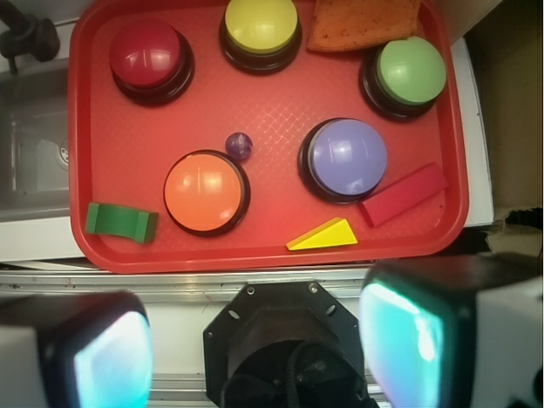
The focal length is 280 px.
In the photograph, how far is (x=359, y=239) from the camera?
285 millimetres

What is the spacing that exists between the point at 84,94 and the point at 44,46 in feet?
0.246

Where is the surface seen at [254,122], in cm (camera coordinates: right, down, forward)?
(-0.4, -8.8, 28.8)

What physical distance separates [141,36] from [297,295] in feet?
0.936

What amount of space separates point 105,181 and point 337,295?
0.851 feet

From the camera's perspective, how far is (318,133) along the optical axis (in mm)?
260

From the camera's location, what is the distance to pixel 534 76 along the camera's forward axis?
0.787 ft

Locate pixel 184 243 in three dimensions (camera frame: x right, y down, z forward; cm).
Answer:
(-7.4, 3.6, 28.1)

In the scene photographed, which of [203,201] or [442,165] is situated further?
[442,165]

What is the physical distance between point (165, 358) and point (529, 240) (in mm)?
408

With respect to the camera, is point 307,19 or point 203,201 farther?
point 307,19

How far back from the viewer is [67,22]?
291mm

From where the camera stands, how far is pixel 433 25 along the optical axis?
0.281 m

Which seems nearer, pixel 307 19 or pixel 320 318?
pixel 320 318

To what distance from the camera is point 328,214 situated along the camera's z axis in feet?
0.935

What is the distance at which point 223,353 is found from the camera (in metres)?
0.253

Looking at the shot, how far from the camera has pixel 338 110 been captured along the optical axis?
29.0cm

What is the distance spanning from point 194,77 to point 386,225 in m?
0.252

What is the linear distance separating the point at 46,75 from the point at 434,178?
431 millimetres

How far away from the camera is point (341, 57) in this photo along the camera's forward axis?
29.3 cm

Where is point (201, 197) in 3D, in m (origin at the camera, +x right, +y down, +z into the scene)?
(-0.051, -0.009, 0.251)
